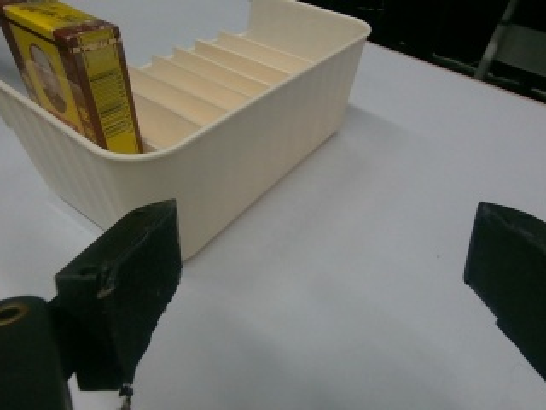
Q1. What's the camera's distance to point (304,45)?
A: 16.0 cm
B: 32.2 cm
C: 7.9 cm
D: 64.7 cm
A1. B

Q2. depth from camera for point (362,258)
A: 174.1 cm
B: 46.6 cm
C: 90.1 cm
D: 24.1 cm
A2. D

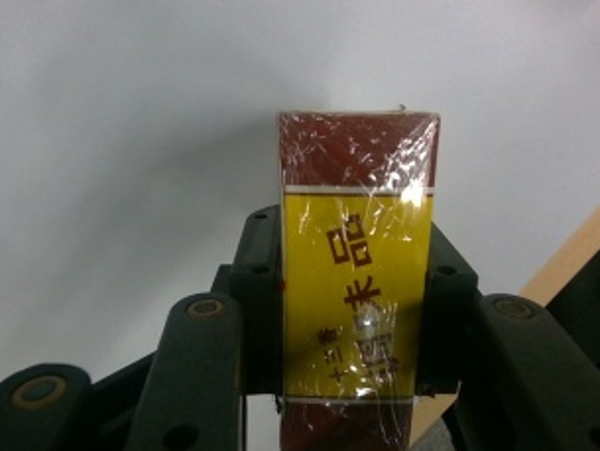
Q3. What's the camera's distance to point (484,65)?
A: 28.8 cm
B: 19.9 cm
A3. B

Q4. depth from camera for point (248,134)
A: 37.2 cm
B: 19.5 cm
A4. B

